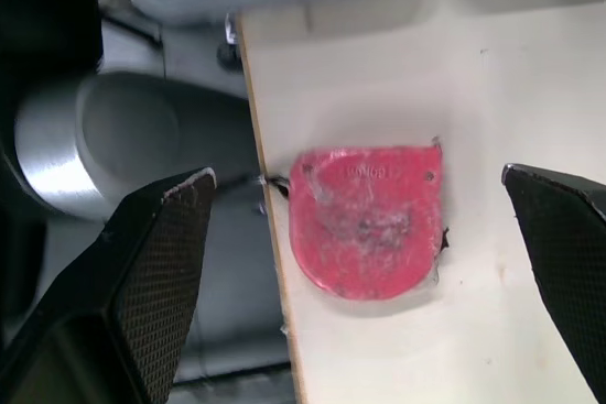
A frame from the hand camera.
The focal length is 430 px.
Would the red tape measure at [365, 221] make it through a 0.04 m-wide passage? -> No.
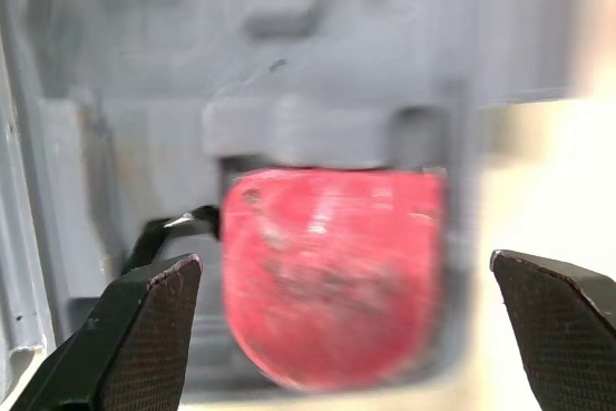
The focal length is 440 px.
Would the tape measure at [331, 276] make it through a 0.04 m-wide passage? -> No.
